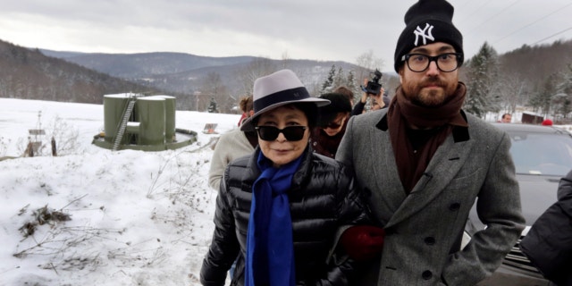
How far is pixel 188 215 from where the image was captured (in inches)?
247

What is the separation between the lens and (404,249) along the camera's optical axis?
1794 mm

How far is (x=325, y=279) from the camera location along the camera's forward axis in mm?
1802

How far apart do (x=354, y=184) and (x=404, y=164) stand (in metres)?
0.31

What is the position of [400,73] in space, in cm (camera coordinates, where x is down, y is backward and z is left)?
(-41, -194, -68)

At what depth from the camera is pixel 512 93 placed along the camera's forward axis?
2906 inches

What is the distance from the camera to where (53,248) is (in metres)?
4.11

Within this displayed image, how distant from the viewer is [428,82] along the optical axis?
68.6 inches

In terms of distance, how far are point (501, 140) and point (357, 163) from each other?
2.50 feet

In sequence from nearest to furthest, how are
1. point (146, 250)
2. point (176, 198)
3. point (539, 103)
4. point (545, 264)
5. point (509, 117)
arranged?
point (545, 264), point (146, 250), point (176, 198), point (509, 117), point (539, 103)

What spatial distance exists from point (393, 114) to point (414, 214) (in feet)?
1.91

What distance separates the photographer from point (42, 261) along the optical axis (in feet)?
12.8

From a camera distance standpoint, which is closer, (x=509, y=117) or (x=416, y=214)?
(x=416, y=214)

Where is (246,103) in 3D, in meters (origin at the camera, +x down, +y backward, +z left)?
(-0.51, -4.18, 0.51)

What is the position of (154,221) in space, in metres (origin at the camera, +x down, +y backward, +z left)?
(1.32, -5.57, 2.23)

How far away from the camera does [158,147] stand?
27109 millimetres

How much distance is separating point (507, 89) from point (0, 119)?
91.6m

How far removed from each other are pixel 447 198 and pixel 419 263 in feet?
1.26

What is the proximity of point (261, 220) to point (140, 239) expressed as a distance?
155 inches

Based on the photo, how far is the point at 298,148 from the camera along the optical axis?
1.90m

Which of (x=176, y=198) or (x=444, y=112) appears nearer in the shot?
(x=444, y=112)

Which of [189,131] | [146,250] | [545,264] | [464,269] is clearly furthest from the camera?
[189,131]

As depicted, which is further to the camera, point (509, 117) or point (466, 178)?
point (509, 117)
